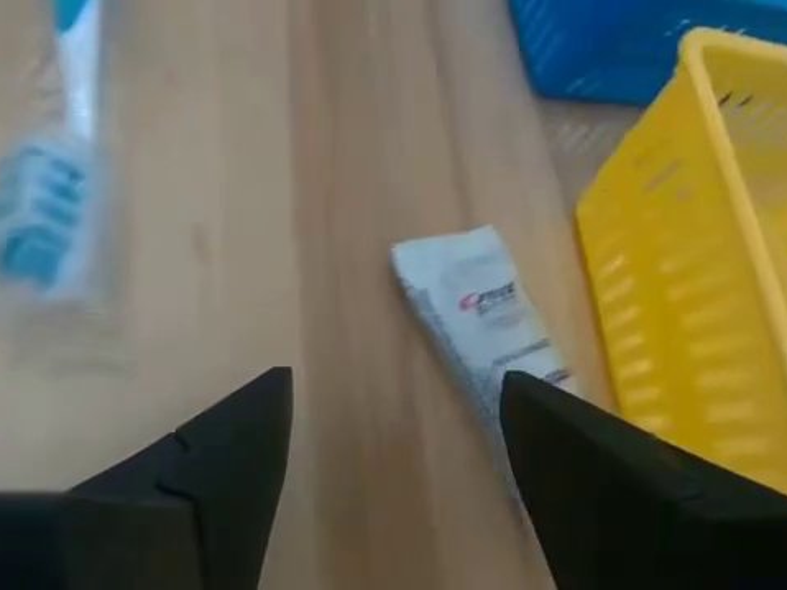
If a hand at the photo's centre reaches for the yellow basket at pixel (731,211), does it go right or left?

right

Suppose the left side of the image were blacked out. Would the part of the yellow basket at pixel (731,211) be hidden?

no

